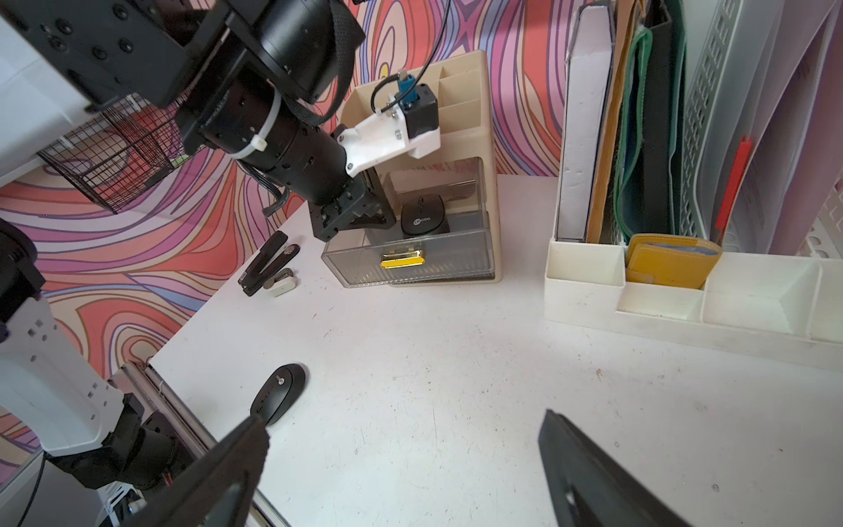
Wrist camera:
> How far in front of the end effector tip, along its axis, is the gold handle at (405, 262)?
22 centimetres
> Work out how far left or right the smoky-grey drawer at (455, 255) is from the claw.
right: 5 centimetres
> Measured only along the gripper's pointing direction, how far away from the fingertips is the smoky-grey drawer at (455, 255)?
22 centimetres
> From the wrist camera, does the white file holder at (684, 297) show up left or right of the gripper?
right
> Compute the distance along the gripper's forward axis from the finger tips to the white file holder at (684, 297).
24 centimetres
> Are the gripper and the gold handle at (405, 262) aligned to within 2.4 centimetres? (Y/N)
N
